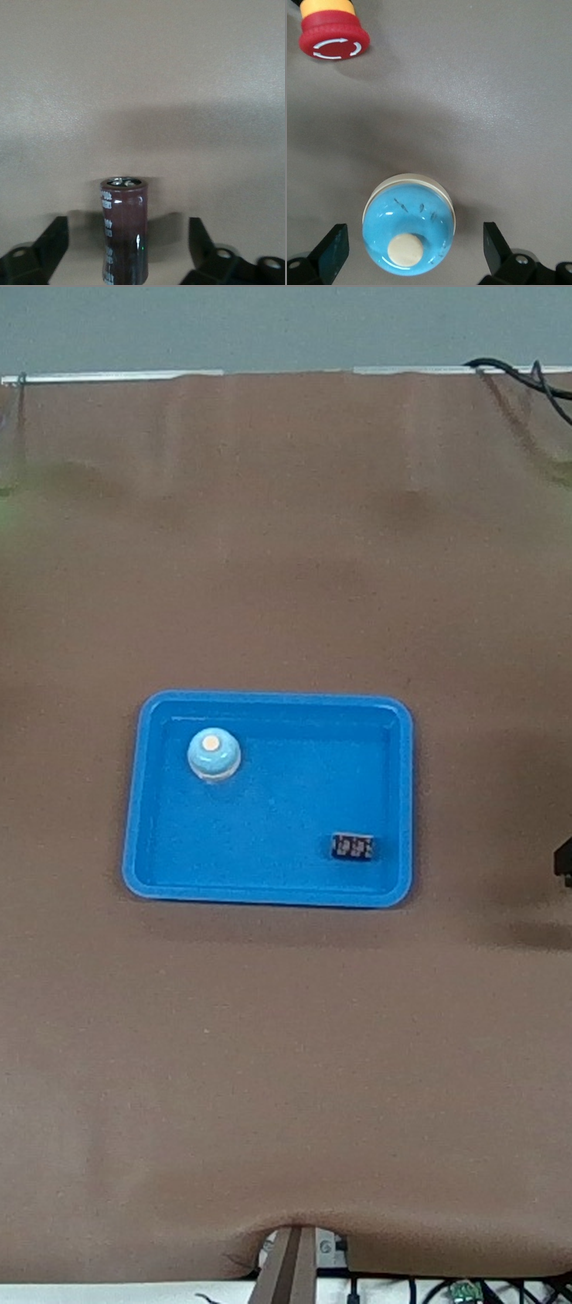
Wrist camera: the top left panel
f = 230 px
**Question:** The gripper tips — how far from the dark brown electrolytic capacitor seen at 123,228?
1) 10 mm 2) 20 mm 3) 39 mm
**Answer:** 3) 39 mm

